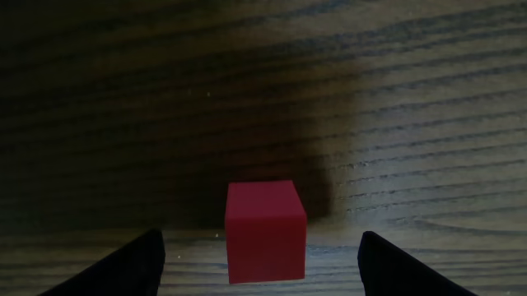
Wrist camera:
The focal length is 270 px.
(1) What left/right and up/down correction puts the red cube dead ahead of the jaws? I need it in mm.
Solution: 2 to the right, 19 up
